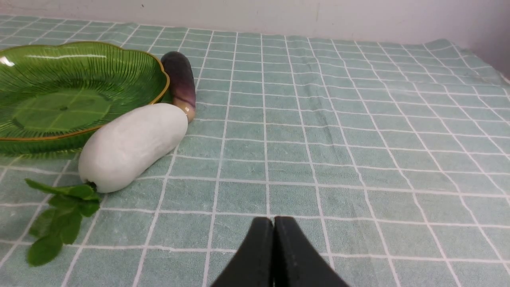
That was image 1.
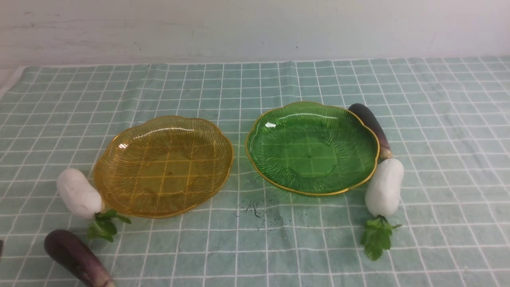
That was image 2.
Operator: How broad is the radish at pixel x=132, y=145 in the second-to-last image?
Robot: Roughly 0.052 m
